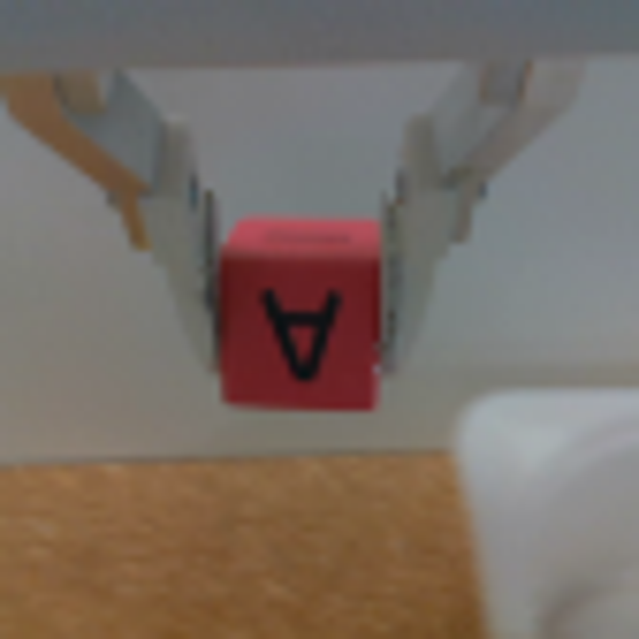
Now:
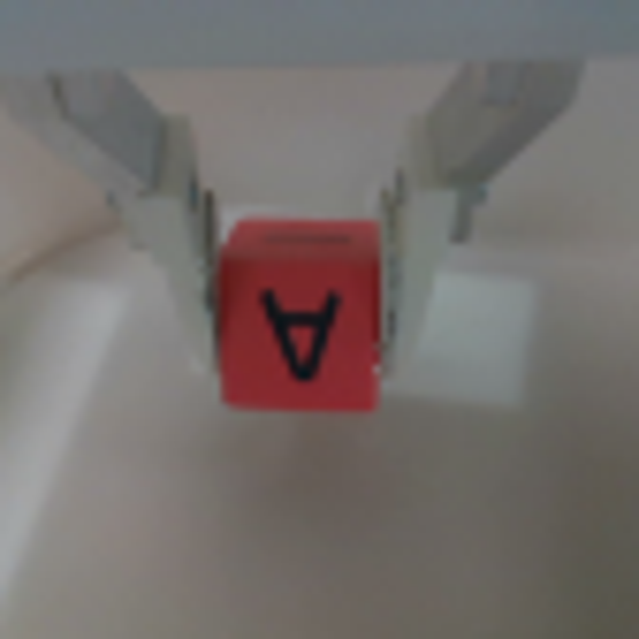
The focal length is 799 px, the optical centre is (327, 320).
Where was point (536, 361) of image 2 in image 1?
out of view
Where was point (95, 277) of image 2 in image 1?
out of view
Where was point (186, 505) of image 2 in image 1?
out of view
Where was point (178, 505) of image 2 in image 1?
out of view
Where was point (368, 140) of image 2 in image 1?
out of view
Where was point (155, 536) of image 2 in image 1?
out of view
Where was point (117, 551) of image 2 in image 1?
out of view
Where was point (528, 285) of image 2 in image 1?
out of view
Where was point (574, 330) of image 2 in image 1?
out of view
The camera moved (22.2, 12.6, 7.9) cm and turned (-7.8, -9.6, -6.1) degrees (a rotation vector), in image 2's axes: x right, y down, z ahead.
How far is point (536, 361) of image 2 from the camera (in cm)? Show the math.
In image 1: out of view, so can't triangulate
Depth by eye ≈ 22.2 cm
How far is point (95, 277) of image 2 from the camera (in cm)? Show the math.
In image 1: out of view, so can't triangulate
Depth by eye ≈ 24.9 cm
